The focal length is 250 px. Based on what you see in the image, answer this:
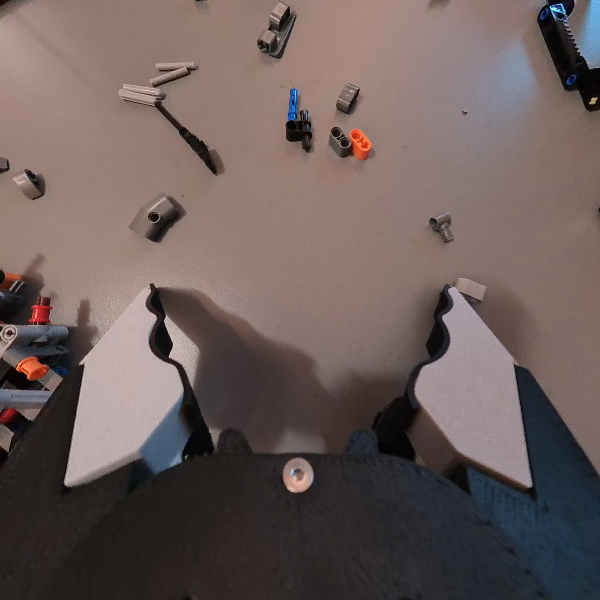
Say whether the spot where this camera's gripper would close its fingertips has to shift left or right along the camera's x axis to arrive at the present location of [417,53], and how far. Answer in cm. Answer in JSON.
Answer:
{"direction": "right", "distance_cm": 7.4}

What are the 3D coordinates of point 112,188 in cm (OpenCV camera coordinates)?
(-11.1, -6.6, 14.9)

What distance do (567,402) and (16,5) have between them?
16.15 inches

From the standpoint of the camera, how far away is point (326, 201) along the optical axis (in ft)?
0.483

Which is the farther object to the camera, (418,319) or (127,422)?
(418,319)

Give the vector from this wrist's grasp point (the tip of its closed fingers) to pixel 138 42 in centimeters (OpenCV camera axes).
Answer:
(-10.4, -15.0, 1.0)

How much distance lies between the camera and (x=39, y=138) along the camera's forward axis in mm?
153

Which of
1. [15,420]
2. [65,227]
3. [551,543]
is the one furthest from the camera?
[65,227]

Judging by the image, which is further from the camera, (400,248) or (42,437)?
(400,248)

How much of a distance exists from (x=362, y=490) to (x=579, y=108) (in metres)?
0.244

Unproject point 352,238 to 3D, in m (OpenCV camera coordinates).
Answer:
(0.030, -0.035, 0.144)

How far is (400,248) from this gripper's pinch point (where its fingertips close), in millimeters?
59

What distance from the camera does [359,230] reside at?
145mm

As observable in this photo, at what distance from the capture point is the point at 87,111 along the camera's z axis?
155 millimetres

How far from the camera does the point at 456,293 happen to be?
0.111 m

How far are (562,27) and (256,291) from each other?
24.1cm

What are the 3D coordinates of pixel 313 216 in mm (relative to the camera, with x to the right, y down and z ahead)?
(8, -49, 146)

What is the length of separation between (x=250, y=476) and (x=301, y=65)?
0.214 m

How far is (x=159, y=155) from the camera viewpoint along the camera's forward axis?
152 mm

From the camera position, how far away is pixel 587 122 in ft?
0.499

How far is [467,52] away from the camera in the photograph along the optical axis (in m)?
0.159

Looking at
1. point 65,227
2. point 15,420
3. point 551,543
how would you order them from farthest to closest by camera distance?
point 65,227
point 15,420
point 551,543

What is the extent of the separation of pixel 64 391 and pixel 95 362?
1.1 centimetres

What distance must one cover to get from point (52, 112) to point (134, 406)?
0.661 feet

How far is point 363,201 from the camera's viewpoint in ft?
0.482

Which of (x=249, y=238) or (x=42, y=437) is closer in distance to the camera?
(x=42, y=437)

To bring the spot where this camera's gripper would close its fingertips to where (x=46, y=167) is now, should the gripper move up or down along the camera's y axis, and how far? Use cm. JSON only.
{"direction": "up", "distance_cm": 6.3}
